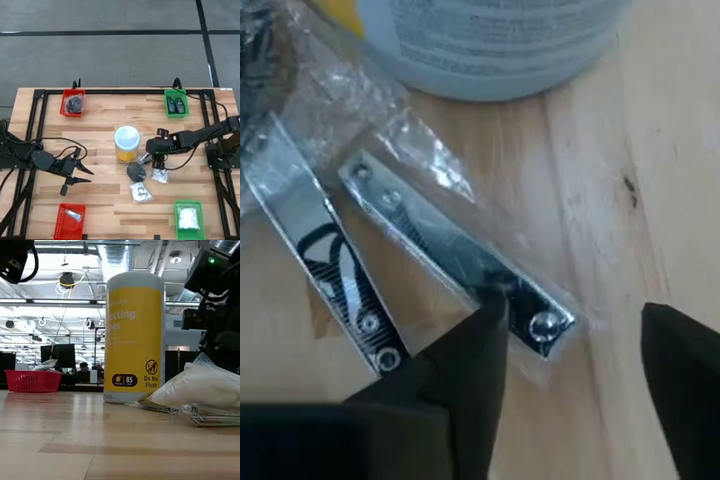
Quick one: lateral offset from the jaws to the silvery clipper @ (x=456, y=253), in inches? Tell me briefly.

Just about 1.3 inches left.

Is the gripper going to be short of the silvery clipper @ (x=456, y=253) even after moving 0.4 inches in the direction it points?

yes

